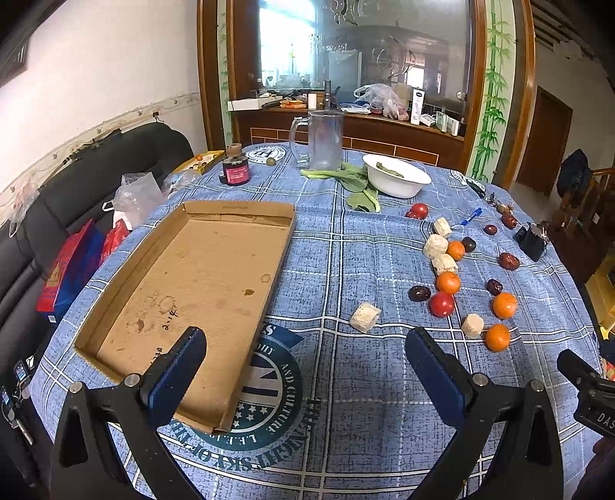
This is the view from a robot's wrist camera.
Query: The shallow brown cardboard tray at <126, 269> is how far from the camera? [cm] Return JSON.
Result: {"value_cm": 25.2}
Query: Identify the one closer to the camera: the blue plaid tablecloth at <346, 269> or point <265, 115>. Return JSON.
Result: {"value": "blue plaid tablecloth at <346, 269>"}
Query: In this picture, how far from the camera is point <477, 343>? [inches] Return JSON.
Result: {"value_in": 8.3}
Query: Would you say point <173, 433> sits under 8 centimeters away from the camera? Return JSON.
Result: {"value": false}
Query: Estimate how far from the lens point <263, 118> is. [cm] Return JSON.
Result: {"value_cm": 106.7}
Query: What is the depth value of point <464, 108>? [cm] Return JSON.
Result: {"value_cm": 73.2}
